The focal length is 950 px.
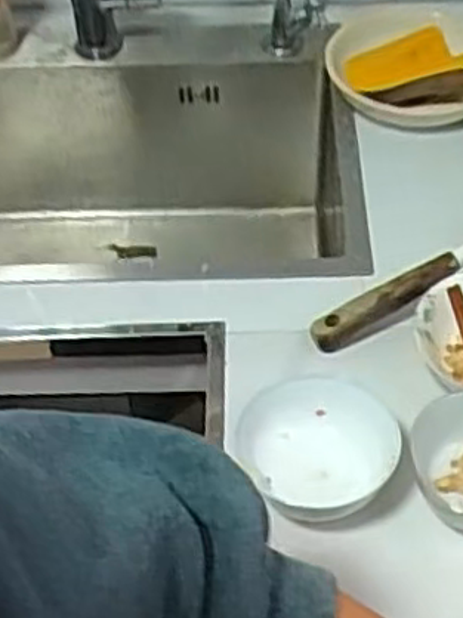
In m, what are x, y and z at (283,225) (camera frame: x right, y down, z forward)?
(0.062, -0.096, 1.159)

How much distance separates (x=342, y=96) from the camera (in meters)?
0.953

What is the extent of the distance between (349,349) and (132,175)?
44.6cm

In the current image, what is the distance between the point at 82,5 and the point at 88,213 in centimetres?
22.8

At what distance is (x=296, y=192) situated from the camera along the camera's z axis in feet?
3.723

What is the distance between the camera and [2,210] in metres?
1.168

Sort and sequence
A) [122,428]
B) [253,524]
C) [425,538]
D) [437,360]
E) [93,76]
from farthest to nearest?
[93,76] > [437,360] > [425,538] > [122,428] > [253,524]

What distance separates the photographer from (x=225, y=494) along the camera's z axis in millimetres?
389

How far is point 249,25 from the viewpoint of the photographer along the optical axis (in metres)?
1.062

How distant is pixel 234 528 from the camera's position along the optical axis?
37.3cm

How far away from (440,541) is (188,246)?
0.598m

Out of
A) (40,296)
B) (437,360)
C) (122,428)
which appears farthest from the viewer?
(40,296)

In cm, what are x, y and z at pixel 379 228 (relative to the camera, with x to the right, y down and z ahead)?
(17.0, -9.0, 111.2)

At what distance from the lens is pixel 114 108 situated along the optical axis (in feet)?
3.530

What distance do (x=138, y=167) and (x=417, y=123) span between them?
33.0 cm

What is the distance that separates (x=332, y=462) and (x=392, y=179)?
445 millimetres

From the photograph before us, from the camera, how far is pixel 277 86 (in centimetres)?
105.8

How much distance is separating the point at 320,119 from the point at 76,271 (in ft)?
1.201

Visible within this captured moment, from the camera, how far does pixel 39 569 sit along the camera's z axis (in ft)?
1.035

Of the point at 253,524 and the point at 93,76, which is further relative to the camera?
the point at 93,76

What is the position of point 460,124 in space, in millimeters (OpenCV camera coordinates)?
(224, -176, 955)

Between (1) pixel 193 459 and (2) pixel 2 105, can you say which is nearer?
(1) pixel 193 459

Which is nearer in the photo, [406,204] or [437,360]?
[437,360]
